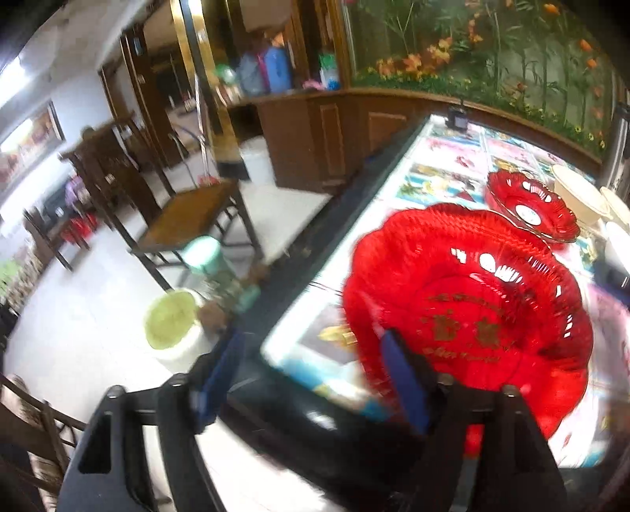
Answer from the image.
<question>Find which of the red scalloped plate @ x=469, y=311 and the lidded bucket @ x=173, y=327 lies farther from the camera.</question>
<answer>The lidded bucket.</answer>
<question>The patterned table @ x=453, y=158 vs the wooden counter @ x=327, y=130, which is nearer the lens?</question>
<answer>The patterned table.</answer>
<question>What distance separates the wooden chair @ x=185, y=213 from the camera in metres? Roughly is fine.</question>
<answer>~0.85m.</answer>
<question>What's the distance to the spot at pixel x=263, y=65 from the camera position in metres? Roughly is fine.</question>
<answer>~1.18m.</answer>
